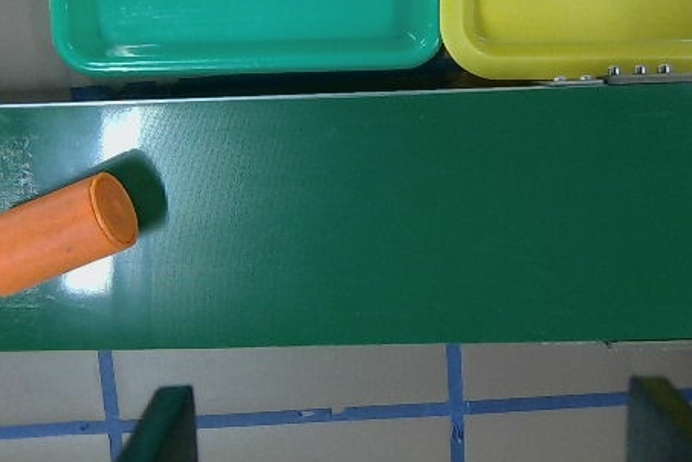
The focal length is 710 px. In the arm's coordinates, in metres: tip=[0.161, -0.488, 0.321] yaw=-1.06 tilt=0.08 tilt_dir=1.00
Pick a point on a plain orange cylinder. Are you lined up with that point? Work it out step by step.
Plain orange cylinder: at (81, 224)
Going straight down, the gripper lands at: (393, 222)
Offset right in the picture ~ -0.173 m
Offset up in the picture ~ 0.006 m
Picture right, in the arm's axes = (cos(yaw), sin(yaw)) = (cos(-1.06), sin(-1.06)) = (0.489, -0.872)
Picture up, in the arm's axes = (-sin(yaw), cos(yaw)) = (0.872, 0.489)
Move = offset right * picture right + offset up * picture up = -0.173 * (0.489, -0.872) + 0.006 * (0.872, 0.489) = (-0.079, 0.154) m
Goal = tip + move = (0.161, -0.488) + (-0.079, 0.154) = (0.082, -0.334) m
Distance to move = sqrt((-0.079)**2 + 0.154**2) = 0.173 m
Lined up (within 0.02 m)? 0.173 >= 0.02, so no
